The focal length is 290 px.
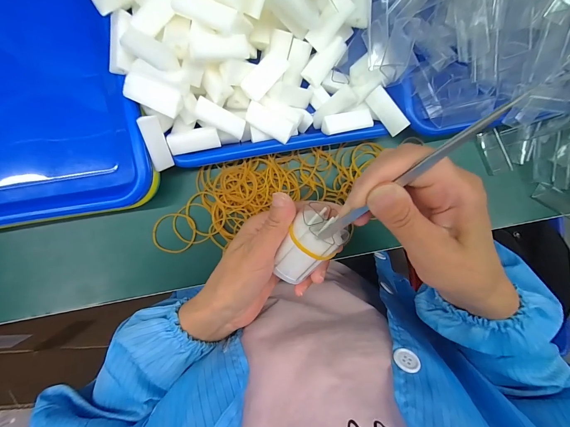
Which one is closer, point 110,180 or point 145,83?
point 145,83

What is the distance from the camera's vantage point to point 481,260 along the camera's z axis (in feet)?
0.557

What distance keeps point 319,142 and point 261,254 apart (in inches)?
5.19

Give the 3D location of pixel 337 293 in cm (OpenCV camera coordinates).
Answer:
(6.0, 9.1, 33.0)

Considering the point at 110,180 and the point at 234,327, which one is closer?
the point at 234,327

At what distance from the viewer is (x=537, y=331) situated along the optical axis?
0.723 ft

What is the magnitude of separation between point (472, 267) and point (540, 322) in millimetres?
112

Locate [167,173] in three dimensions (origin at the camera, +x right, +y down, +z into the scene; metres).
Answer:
(-0.115, -0.039, 0.283)

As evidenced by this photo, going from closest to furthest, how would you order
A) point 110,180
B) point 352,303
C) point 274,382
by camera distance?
point 274,382, point 110,180, point 352,303

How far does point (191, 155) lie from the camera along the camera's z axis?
0.278 metres

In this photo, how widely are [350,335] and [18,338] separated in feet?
2.155

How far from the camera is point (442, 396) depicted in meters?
0.206

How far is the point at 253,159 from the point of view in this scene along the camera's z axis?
296 mm

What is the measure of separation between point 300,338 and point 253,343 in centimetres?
4.2

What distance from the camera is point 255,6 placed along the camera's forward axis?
0.743 ft

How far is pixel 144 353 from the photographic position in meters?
0.236

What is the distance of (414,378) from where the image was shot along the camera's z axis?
21.6 centimetres

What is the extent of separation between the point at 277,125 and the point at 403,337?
22.0 cm

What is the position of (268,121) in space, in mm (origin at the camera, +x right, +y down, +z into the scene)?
(-15, -84, 265)

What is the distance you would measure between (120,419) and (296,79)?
34.9cm

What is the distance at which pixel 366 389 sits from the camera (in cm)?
20.9

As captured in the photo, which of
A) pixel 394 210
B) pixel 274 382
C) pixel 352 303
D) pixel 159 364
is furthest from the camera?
pixel 352 303
